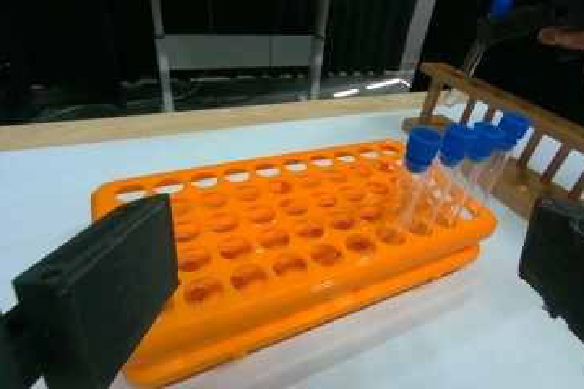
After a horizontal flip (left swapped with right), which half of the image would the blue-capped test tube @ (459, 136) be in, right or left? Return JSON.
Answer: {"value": "left"}
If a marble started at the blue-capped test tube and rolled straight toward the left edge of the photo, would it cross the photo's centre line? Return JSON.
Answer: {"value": "yes"}
